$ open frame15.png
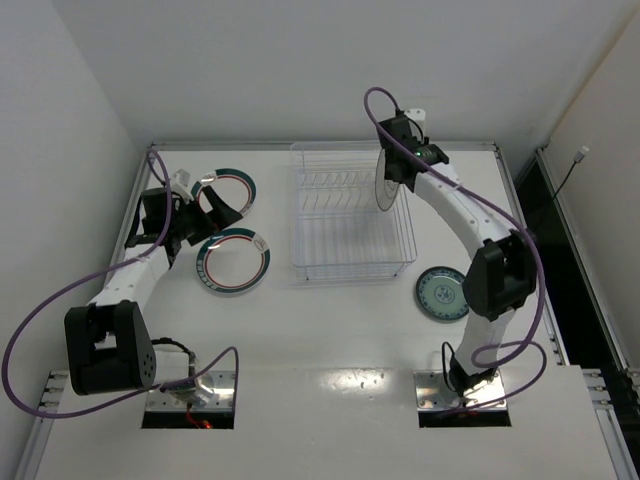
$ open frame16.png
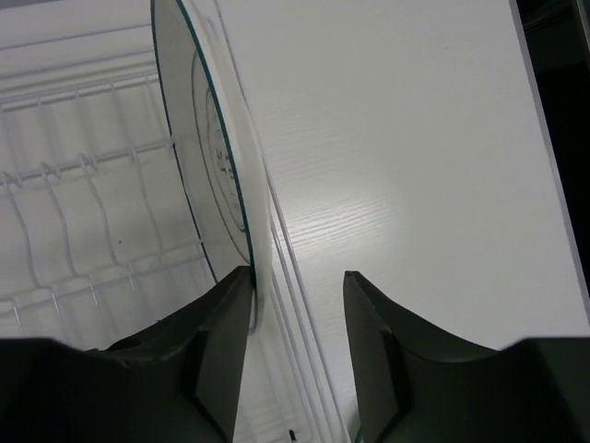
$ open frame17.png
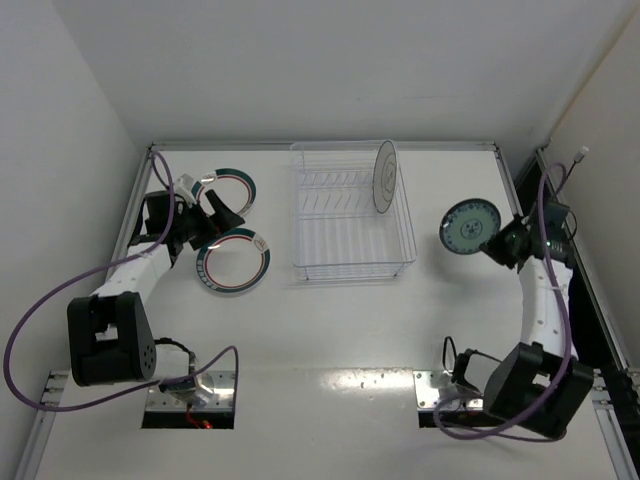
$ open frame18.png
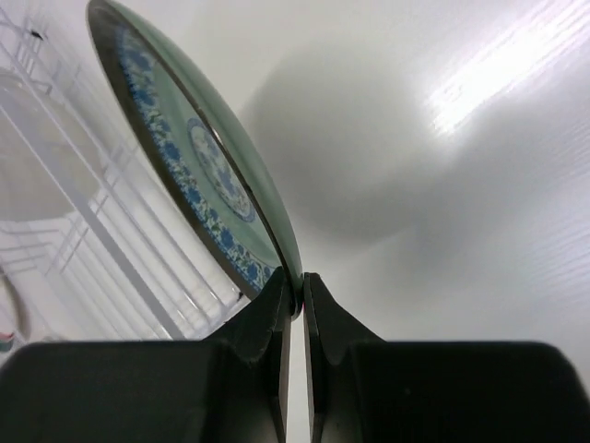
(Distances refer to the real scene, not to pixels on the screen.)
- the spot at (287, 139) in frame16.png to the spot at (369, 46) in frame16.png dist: 14.1 cm.
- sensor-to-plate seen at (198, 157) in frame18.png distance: 20.0 cm.
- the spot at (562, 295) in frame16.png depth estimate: 42.1 cm.
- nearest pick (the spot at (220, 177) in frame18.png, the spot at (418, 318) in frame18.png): The spot at (220, 177) in frame18.png.
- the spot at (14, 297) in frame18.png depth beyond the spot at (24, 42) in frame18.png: 18.6 cm.
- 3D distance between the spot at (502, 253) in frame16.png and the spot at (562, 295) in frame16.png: 9.5 cm.
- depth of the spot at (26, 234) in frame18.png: 53.5 cm.
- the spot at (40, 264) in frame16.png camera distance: 31.7 cm.
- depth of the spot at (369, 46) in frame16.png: 39.1 cm.
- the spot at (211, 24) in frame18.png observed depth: 30.7 cm.
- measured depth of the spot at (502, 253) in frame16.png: 40.8 cm.
